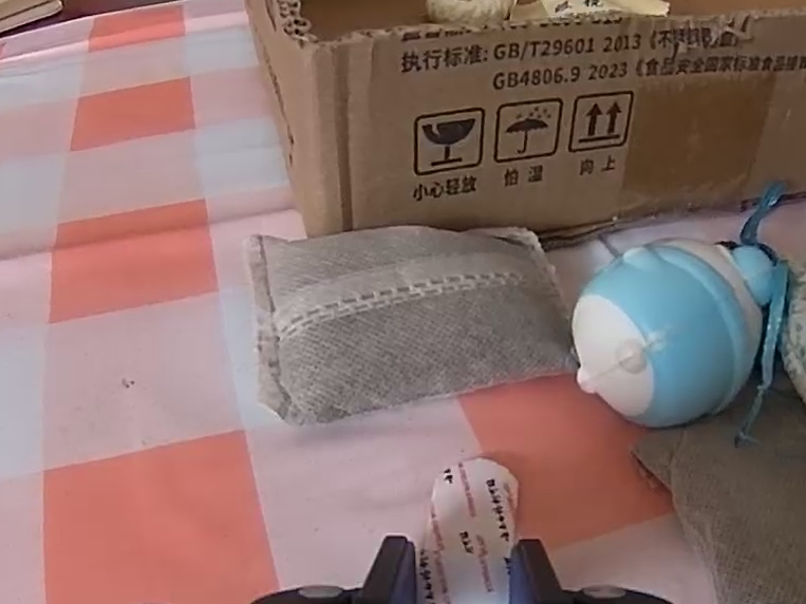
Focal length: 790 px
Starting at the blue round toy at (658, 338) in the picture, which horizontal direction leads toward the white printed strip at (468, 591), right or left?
left
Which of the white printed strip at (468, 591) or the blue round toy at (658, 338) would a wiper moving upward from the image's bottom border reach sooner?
the white printed strip
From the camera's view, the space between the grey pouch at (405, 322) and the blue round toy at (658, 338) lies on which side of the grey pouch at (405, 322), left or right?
right
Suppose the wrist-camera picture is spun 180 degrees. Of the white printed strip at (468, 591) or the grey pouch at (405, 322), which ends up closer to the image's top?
the white printed strip
